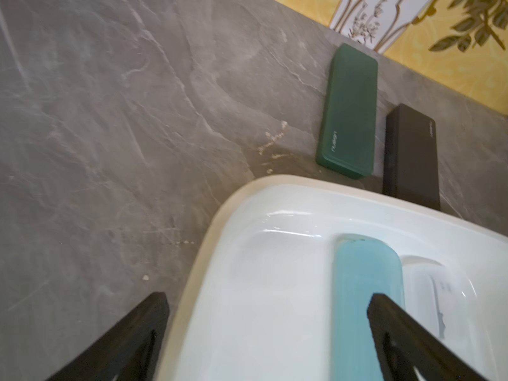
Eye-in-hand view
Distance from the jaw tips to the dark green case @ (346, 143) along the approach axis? ~7.8 in
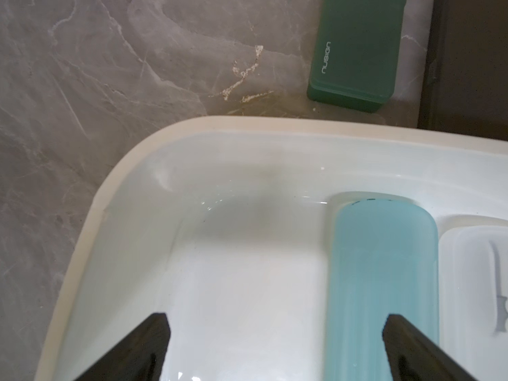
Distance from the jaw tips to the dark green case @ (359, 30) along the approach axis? ~6.6 in
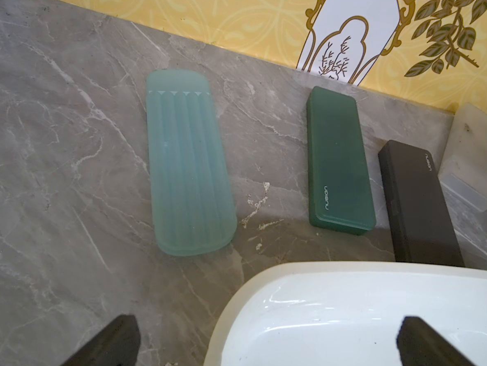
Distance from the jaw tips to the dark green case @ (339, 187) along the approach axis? ~8.3 in
